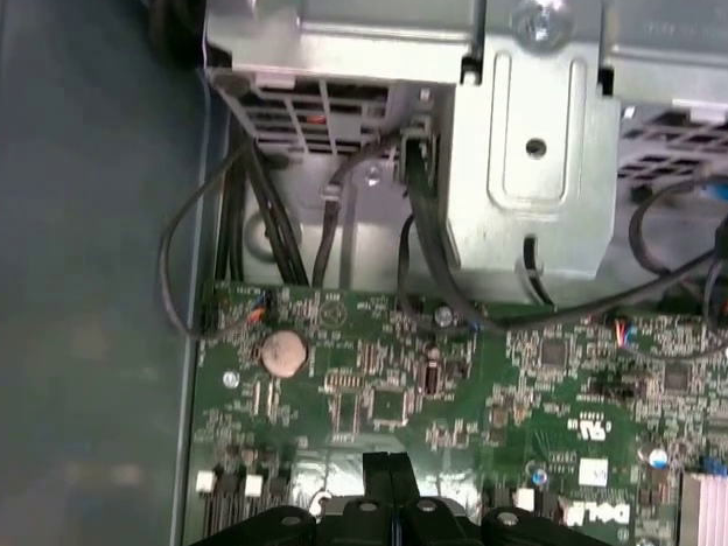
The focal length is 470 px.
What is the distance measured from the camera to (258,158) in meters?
0.216

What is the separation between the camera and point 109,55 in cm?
13.0

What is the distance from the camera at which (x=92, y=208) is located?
0.128 meters

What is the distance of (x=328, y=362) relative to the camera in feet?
0.689

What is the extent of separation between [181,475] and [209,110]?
0.535ft

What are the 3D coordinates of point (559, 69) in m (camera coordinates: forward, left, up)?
(0.132, -0.056, 0.058)

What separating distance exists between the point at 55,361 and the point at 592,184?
151mm

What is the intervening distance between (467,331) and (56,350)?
0.516ft

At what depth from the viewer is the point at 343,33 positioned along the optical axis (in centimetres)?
13.3

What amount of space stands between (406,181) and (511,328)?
0.086 meters

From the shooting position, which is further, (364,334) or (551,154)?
(364,334)

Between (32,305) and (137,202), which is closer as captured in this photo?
(32,305)

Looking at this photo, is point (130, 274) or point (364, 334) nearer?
point (130, 274)

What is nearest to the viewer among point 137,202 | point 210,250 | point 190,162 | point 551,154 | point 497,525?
point 497,525

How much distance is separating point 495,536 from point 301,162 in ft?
0.596

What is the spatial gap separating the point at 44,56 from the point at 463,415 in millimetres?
196

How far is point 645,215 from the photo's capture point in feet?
0.752

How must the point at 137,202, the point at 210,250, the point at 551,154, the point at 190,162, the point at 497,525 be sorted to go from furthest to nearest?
the point at 210,250
the point at 190,162
the point at 137,202
the point at 551,154
the point at 497,525

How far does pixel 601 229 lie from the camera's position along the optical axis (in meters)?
0.131

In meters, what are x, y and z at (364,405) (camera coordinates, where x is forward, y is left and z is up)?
(0.210, 0.000, -0.060)

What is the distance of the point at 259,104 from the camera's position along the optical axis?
0.530 ft

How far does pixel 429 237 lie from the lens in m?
0.141

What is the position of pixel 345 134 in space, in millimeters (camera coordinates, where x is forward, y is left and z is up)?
(188, 7, 56)
